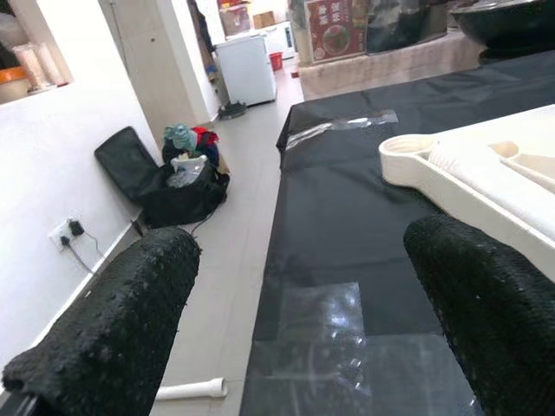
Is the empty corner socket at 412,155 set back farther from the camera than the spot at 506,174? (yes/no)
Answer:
yes
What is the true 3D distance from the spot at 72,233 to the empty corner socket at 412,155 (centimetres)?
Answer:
150.0 cm
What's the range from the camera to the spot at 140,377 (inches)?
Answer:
2.7 in
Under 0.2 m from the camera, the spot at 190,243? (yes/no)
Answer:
yes
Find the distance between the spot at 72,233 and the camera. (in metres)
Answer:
1.455 m
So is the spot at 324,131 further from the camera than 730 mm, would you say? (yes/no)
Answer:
no
